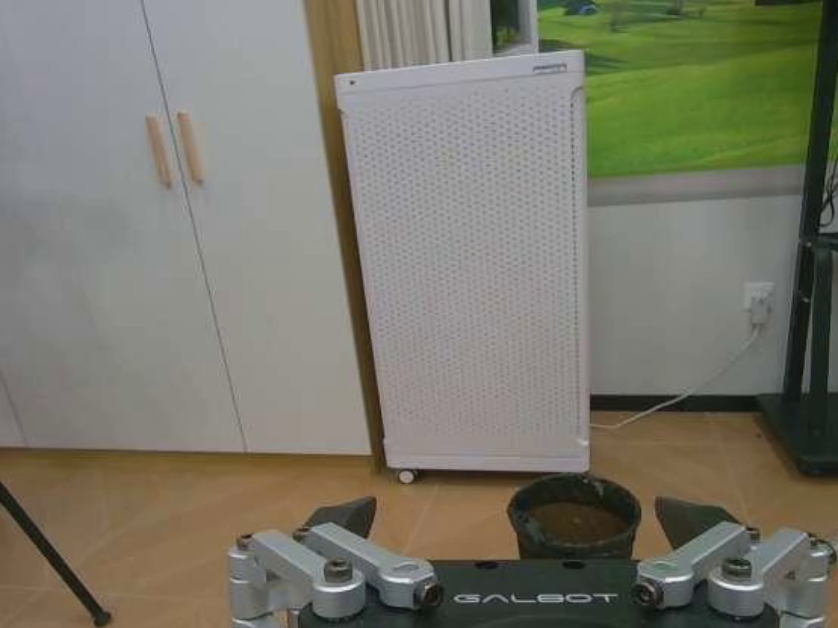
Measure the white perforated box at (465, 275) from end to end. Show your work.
Physical size ≈ 98.8 cm
Edge pixels: (459, 64), (471, 468)
Apparent size = sqrt((471 - 459)^2 + (468 - 64)^2) = 404 px
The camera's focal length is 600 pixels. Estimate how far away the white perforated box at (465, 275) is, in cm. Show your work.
Distance = focal length * physical size / apparent size = 600 * 98.8 / 404 = 146.7 cm
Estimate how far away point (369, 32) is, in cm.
162.4
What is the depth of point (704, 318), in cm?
189.3
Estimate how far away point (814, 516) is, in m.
1.416
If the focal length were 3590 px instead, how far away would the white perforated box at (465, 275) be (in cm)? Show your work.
Distance = focal length * physical size / apparent size = 3590 * 98.8 / 404 = 878.0 cm
